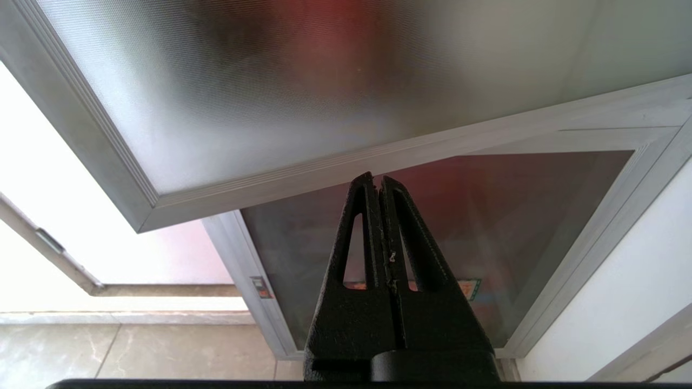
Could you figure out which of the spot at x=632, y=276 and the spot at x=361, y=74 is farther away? the spot at x=632, y=276
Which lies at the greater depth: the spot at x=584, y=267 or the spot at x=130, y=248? the spot at x=130, y=248
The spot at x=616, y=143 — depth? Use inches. 17.8 in
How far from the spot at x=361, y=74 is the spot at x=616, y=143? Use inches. 15.0 in
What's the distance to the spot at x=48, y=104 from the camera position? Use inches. 8.7 in
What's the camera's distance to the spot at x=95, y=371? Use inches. 45.9 in
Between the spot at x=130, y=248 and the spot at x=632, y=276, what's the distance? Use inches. 47.0 in
